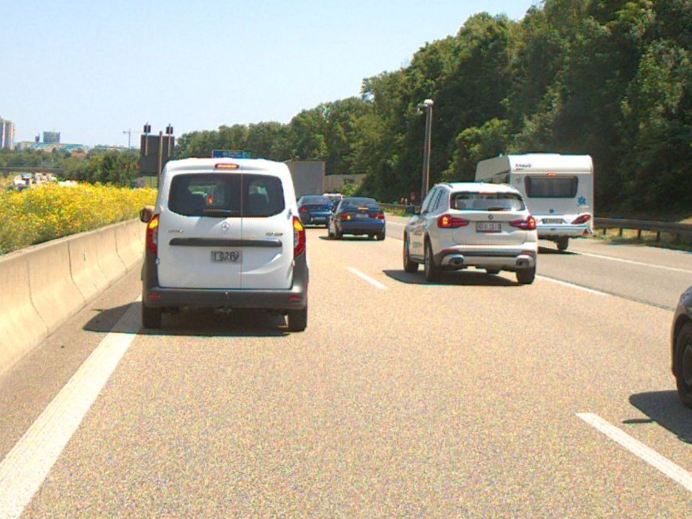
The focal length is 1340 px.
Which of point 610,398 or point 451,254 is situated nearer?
point 610,398

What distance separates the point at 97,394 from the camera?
32.4 ft

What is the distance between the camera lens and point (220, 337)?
1387 centimetres

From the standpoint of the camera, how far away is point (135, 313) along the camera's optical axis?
53.3ft

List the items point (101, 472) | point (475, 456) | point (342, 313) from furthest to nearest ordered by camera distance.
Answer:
point (342, 313)
point (475, 456)
point (101, 472)

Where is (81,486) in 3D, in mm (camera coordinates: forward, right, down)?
(6873, -1352, 1111)

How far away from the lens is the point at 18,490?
679 cm

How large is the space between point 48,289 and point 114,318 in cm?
135

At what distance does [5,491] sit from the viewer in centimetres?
665

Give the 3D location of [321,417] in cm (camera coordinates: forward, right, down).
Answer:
(910, -17, 101)

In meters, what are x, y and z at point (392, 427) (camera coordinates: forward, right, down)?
(8.79, 0.30, 1.03)

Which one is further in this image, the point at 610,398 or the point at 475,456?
the point at 610,398

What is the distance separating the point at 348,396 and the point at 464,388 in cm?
99

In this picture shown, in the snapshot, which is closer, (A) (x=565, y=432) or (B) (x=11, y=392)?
(A) (x=565, y=432)

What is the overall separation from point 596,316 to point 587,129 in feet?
194

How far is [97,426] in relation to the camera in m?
8.60

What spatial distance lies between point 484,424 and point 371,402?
115 cm

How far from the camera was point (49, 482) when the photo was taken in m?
6.89

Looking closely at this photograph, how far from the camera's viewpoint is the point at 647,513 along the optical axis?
262 inches

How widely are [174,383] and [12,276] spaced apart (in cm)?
245

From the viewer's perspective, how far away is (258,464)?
7.55m

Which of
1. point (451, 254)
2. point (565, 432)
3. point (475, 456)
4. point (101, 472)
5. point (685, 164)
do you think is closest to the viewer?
point (101, 472)

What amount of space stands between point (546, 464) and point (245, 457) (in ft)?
5.60
